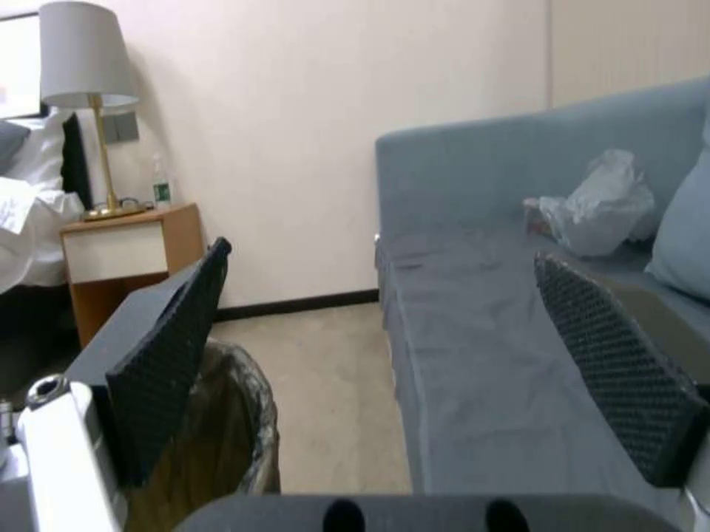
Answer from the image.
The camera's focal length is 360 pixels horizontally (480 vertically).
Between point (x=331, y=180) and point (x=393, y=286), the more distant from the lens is point (x=331, y=180).
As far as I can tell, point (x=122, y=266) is one hundred twenty-nine centimetres from the camera.
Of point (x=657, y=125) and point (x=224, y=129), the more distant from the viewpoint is point (x=224, y=129).
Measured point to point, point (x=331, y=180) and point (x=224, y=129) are forty-eight centimetres apart.
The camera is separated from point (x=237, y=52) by one hundred forty-six centimetres.
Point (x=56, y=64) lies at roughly one hundred twenty-three centimetres from the camera.
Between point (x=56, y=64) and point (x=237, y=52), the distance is sixty-two centimetres.
